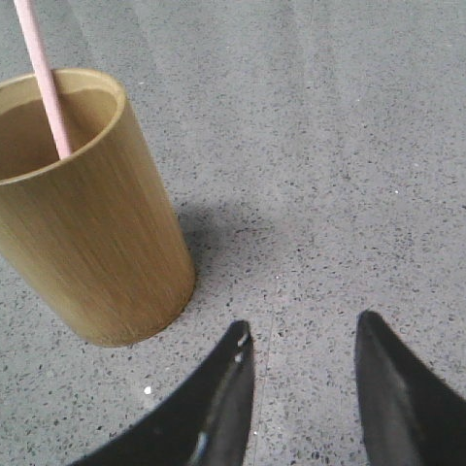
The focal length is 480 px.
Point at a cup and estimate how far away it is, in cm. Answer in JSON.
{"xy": [86, 227], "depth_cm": 20.4}
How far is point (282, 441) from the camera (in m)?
0.233
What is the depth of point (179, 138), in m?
0.397
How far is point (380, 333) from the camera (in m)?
0.101
